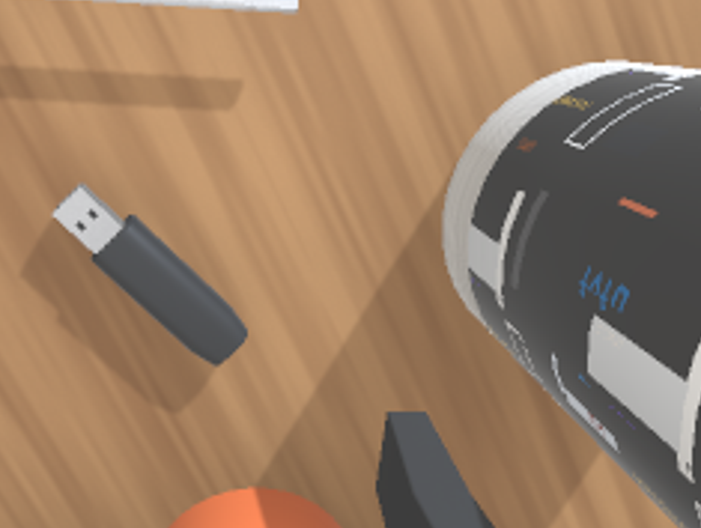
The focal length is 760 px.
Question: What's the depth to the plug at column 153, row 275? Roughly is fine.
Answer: 15 cm

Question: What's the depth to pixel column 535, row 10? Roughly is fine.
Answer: 16 cm

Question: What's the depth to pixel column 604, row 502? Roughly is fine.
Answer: 20 cm

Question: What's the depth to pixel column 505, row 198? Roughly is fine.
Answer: 14 cm

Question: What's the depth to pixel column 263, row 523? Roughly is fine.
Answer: 17 cm

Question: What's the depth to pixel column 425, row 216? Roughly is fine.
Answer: 17 cm

